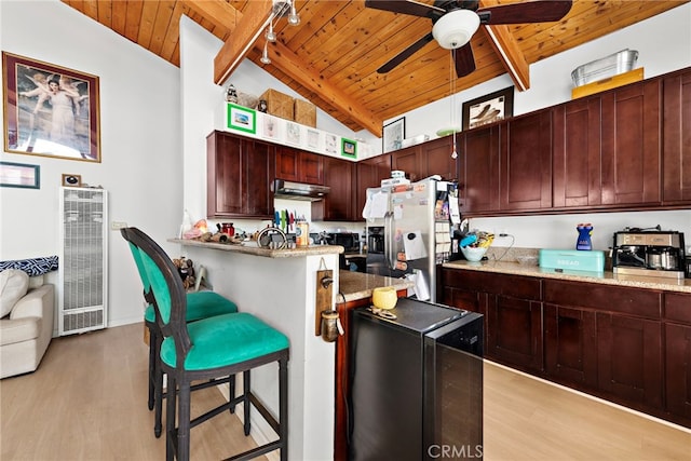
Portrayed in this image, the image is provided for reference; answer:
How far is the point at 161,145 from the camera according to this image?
3.76 metres

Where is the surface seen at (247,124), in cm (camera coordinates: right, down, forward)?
(-114, -123, 316)

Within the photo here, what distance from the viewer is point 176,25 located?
321cm

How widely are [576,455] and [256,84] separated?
4.69 metres

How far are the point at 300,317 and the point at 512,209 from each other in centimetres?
239

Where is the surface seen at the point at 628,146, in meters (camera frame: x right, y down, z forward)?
(2.11, -0.63, 2.02)

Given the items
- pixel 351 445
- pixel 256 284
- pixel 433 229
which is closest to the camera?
pixel 351 445

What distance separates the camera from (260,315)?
60.7 inches

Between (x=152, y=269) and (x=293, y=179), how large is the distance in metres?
2.65

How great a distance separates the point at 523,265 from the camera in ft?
8.63

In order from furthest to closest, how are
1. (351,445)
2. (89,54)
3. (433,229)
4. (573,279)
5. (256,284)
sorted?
1. (89,54)
2. (433,229)
3. (573,279)
4. (256,284)
5. (351,445)

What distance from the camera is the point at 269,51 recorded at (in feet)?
10.8

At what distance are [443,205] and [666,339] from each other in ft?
5.67

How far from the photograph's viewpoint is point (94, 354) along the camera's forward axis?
2.62 metres

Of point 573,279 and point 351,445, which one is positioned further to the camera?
point 573,279

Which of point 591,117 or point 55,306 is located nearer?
point 591,117

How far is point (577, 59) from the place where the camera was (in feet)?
8.49

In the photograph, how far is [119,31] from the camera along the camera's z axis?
346 cm

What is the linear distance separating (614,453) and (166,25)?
5.38 metres

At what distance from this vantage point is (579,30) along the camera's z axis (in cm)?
246

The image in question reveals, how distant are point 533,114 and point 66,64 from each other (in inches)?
202

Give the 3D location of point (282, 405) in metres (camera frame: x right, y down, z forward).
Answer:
(-0.28, 0.78, 1.22)

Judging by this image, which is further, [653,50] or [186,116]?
[186,116]
